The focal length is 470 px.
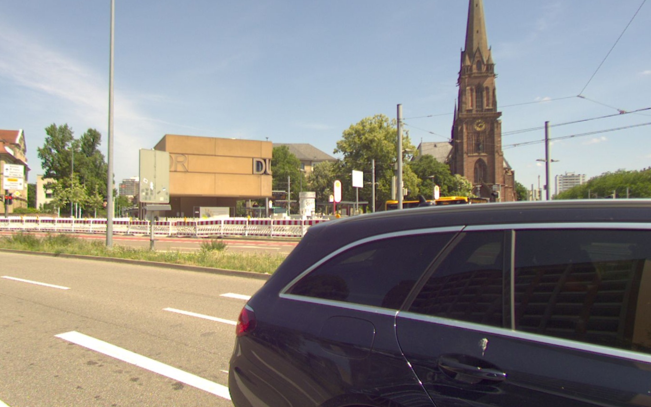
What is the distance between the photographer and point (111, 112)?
50.6 ft

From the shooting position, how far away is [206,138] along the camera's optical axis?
37.7m

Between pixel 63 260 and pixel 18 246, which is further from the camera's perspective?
pixel 18 246

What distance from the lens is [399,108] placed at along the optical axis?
84.4 ft

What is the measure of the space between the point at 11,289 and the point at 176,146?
29.4 m

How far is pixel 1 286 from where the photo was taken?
874 centimetres

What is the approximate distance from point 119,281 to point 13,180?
4111 centimetres

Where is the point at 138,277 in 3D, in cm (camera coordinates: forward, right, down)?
(997, -416, 157)

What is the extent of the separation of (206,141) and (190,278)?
29.3 m

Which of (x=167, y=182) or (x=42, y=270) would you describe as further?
(x=167, y=182)

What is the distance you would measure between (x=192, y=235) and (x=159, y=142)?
1306cm

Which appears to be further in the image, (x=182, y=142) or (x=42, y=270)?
(x=182, y=142)

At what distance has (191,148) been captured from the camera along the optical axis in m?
37.1

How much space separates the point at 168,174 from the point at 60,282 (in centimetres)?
613

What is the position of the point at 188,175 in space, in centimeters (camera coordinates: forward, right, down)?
(3698, -1128, -221)

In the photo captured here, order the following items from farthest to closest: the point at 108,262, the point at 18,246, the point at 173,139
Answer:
the point at 173,139 → the point at 18,246 → the point at 108,262

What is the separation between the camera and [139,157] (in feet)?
45.1

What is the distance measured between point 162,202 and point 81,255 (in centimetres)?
292

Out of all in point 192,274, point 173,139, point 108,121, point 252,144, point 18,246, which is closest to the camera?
point 192,274

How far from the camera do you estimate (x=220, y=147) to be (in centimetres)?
3829

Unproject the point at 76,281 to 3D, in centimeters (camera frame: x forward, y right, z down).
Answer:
(937, -527, 159)

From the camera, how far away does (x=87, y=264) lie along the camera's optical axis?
1253 cm

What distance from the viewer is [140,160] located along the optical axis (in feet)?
45.3
